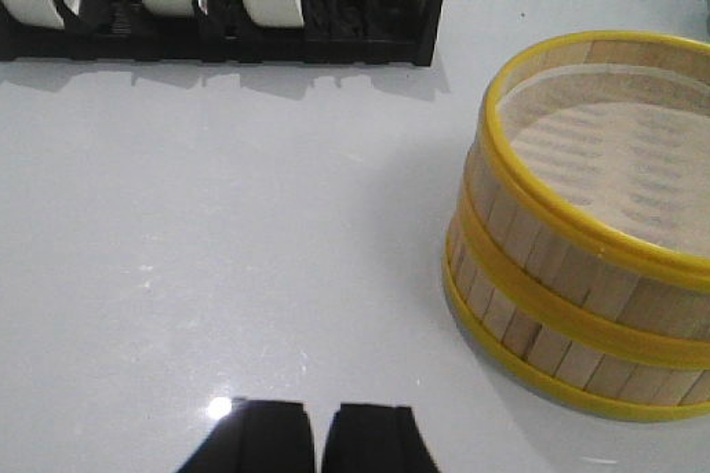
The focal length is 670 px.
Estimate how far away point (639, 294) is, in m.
0.333
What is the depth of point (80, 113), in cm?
57.4
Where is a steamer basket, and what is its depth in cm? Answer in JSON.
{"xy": [601, 265], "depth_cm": 33.3}
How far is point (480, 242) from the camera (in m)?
0.400
